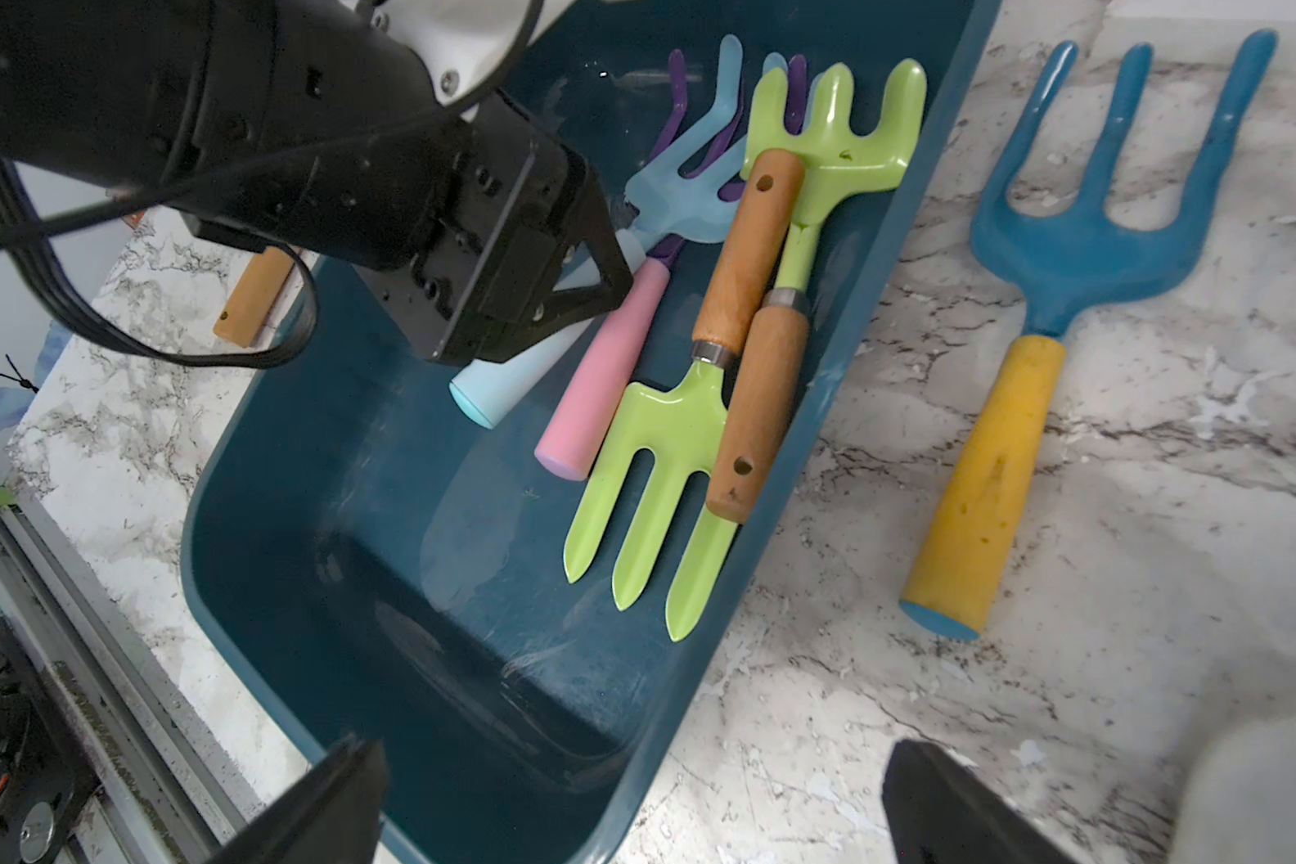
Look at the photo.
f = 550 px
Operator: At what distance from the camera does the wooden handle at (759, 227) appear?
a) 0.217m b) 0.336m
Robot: a) 0.217m
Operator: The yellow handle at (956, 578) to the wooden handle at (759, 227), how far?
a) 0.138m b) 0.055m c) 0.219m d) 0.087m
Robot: a) 0.138m
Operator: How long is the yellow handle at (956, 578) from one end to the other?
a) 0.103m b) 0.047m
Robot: a) 0.103m
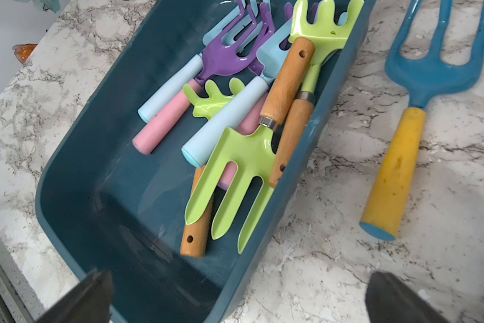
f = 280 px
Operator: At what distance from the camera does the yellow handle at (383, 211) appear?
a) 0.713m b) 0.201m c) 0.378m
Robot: b) 0.201m
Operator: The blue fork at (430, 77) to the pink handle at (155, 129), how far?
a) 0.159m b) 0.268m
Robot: b) 0.268m
